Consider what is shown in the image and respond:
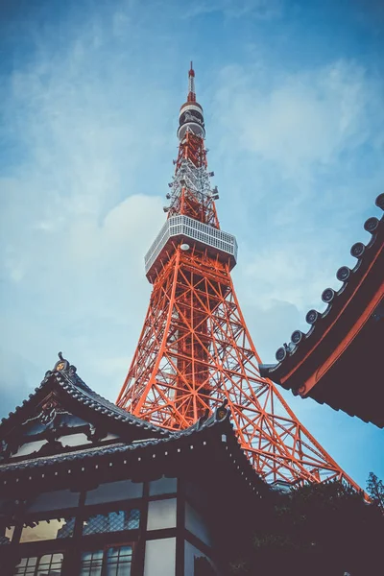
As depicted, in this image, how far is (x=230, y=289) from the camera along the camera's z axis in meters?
28.0

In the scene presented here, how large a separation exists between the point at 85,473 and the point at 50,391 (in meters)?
2.09

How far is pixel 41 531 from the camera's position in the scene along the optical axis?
6.87 meters

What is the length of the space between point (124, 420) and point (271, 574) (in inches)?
116

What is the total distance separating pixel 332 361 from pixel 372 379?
55cm

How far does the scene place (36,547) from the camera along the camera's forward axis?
6676 millimetres

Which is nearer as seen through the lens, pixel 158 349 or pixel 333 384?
pixel 333 384

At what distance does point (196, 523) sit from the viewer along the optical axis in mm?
6688

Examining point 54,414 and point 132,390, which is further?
point 132,390

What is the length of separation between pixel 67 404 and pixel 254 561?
388 cm

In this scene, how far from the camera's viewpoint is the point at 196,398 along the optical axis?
67.8 feet

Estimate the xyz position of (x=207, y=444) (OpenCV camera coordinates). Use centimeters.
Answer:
(20, 201, 608)

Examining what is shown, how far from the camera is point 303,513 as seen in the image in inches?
250

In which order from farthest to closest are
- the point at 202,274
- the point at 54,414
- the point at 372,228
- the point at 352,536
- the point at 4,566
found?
the point at 202,274 → the point at 54,414 → the point at 4,566 → the point at 352,536 → the point at 372,228

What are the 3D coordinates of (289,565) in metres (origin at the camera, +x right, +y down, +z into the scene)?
(1.18, 3.38, 5.72)

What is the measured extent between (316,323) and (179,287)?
2307 cm

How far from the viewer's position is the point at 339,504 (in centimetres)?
610

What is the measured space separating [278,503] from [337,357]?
3.98 m

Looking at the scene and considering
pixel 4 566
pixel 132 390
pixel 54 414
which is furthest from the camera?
pixel 132 390

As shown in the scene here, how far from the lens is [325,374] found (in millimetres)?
4398

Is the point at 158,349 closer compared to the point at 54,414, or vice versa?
the point at 54,414

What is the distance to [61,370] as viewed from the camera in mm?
8695

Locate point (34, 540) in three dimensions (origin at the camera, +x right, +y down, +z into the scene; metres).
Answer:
(-2.28, 3.65, 6.80)
